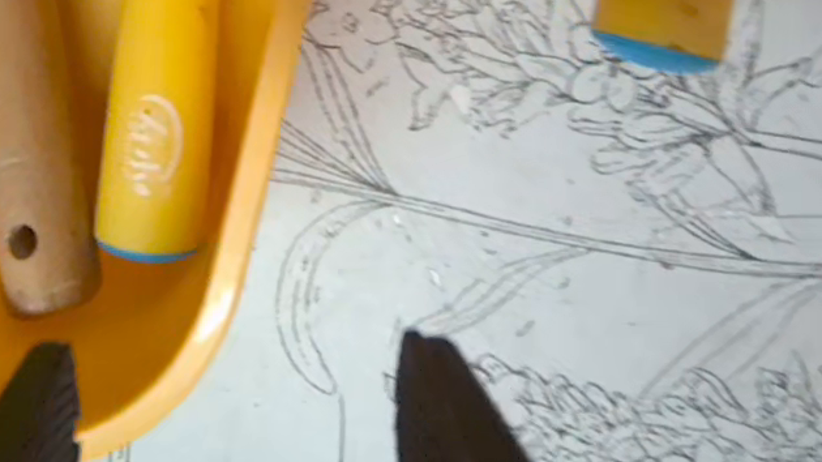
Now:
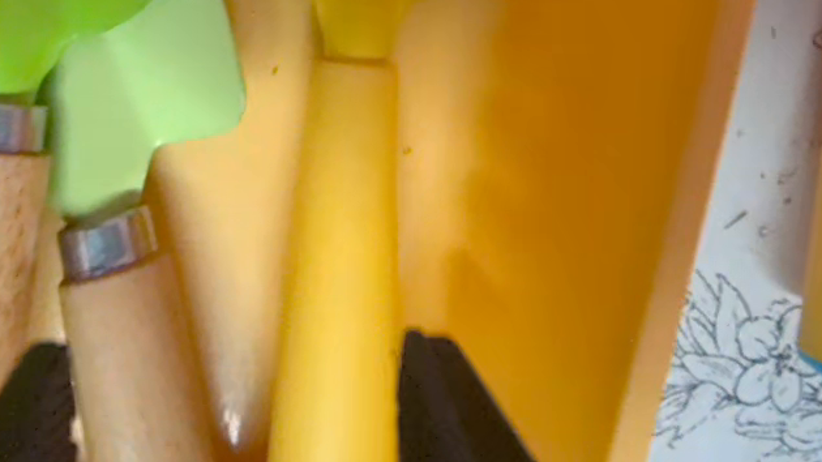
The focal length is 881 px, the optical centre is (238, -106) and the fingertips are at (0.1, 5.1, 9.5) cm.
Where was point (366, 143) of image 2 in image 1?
out of view
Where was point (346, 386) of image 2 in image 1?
[158, 31]
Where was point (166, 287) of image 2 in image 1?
out of view
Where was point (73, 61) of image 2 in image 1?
out of view
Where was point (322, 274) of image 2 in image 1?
out of view
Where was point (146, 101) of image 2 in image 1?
out of view
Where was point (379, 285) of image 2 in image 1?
out of view
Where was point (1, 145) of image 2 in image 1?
out of view
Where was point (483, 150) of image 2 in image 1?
out of view
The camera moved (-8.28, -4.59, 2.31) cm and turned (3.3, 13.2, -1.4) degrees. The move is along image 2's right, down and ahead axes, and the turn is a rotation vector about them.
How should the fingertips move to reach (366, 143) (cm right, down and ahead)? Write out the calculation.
Same point in image 1: out of view, so can't triangulate
Depth by eye ≈ 17.0 cm
Right of the camera ≈ 2.5 cm
Down from the camera ≈ 4.5 cm
Offset = (right, down, depth) - fingertips = (2.5, 4.5, 17.0) - (0.1, 5.1, 9.5) = (2.4, -0.6, 7.5) cm
Is that point where the fingertips would close? no
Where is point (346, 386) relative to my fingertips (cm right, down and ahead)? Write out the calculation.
Same point in image 1: (158, 31)
Lens distortion: small
Corrected for the turn = (158, 31) rotated by (-3.3, -13.2, 1.4) degrees = (-61, 87)
Shift in x = -61 - 346 = -407 px
Pixels from centre = -61 - 238 = -299 px
Depth = (focal length * move right - pixels from centre * move ahead) / shift = (881 * (-8.28) - (-299) * 2.31) / (-407) = (-7294.68 - (-690.69)) / (-407) = -6603.99 / (-407) = 16.2 cm
Right of the camera ≈ 2.0 cm
Down from the camera ≈ 8.5 cm
Offset = (right, down, depth) - fingertips = (2.0, 8.5, 16.2) - (0.1, 5.1, 9.5) = (1.9, 3.4, 6.7) cm
Is that point where the fingertips would close? no
